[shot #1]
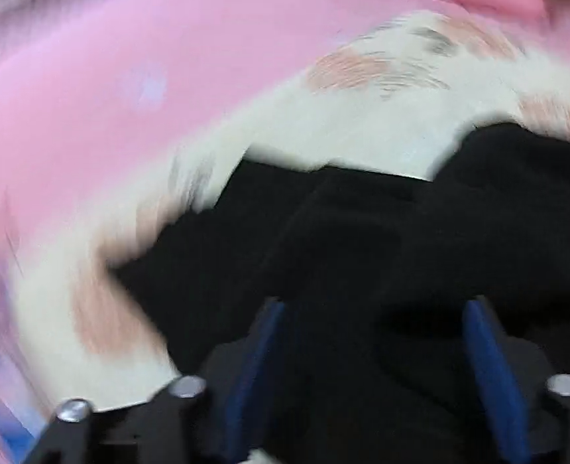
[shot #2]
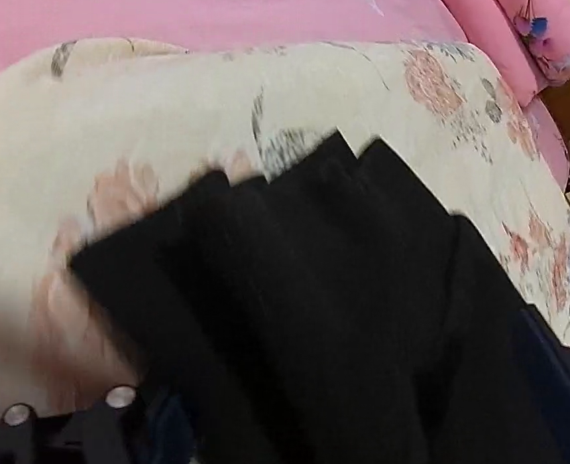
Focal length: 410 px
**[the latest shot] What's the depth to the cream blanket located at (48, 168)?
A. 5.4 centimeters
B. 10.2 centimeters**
B

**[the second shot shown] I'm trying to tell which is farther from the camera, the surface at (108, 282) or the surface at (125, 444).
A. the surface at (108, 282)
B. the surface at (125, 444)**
A

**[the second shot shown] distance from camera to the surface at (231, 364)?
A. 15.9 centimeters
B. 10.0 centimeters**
B

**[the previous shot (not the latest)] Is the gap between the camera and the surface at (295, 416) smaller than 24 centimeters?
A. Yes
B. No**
A

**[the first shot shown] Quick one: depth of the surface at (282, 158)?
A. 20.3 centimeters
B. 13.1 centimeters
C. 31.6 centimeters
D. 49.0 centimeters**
C

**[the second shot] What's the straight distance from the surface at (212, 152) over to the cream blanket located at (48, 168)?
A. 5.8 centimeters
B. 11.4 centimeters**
A

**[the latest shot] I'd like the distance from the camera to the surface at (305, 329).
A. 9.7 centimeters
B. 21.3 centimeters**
A

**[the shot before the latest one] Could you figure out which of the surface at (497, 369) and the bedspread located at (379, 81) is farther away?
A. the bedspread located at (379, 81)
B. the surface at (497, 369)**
A

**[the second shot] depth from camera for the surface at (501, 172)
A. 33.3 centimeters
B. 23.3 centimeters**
A

